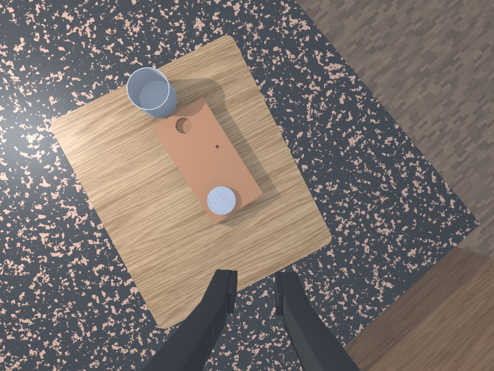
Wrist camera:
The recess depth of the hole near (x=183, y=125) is 8 millimetres.
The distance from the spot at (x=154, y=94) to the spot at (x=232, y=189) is 197 millimetres.
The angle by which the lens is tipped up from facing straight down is 3 degrees.
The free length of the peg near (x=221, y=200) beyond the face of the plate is 7 millimetres.
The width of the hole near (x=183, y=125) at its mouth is 25 millimetres.
